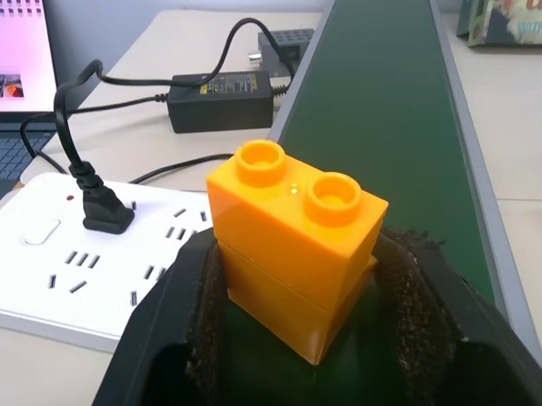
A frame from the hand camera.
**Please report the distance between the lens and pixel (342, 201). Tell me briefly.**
I'd say 7 cm.

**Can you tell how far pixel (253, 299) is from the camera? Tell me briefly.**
Maybe 9 cm.

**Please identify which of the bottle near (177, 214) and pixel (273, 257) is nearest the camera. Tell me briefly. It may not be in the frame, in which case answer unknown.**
unknown

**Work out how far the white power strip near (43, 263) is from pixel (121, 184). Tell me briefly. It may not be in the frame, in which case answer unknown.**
The distance is about 6 cm.

